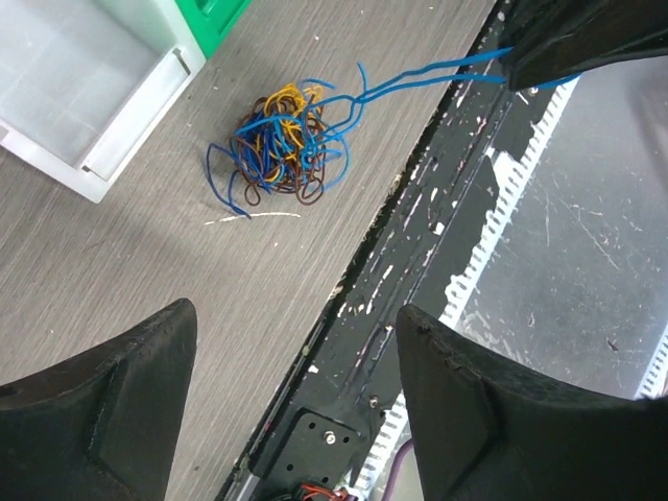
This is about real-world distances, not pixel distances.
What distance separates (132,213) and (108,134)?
0.066 m

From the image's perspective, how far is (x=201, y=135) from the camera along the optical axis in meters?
0.329

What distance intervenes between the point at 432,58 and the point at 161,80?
0.252 m

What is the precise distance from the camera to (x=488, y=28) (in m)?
0.443

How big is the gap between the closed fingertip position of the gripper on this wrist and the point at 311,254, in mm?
234

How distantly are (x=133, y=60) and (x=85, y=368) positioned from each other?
279mm

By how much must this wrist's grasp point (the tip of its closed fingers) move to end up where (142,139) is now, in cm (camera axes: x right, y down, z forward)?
(-10.9, -9.0, 13.2)

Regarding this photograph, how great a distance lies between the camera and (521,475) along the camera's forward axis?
2.61 inches

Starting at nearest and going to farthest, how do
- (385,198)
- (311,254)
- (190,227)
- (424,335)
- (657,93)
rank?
(424,335)
(190,227)
(311,254)
(385,198)
(657,93)

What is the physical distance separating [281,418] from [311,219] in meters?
0.173

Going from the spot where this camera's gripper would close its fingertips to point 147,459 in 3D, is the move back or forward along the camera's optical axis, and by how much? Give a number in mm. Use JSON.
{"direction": "back", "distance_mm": 50}

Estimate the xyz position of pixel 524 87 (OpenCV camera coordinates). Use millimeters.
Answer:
(55, -48, 135)

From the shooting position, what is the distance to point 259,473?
15.00 inches

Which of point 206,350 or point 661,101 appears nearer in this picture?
point 206,350

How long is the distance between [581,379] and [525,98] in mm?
341

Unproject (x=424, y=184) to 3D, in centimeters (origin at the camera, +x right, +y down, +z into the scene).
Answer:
(8.4, -6.2, 43.1)

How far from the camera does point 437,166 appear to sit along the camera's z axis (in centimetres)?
43.3

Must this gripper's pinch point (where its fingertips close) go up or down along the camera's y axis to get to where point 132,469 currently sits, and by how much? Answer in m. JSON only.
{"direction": "down", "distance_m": 0.027}

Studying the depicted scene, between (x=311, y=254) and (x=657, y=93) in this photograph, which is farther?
(x=657, y=93)

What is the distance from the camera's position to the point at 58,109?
282 mm

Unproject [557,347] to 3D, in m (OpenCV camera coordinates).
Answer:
(0.257, 0.112, 0.537)

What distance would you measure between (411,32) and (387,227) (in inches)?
6.79

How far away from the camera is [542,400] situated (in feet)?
0.220

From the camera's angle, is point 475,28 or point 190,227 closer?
point 190,227

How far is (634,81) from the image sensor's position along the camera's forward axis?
1.796ft

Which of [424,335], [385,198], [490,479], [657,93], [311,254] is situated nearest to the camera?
[490,479]

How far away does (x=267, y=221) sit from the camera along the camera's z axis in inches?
14.23
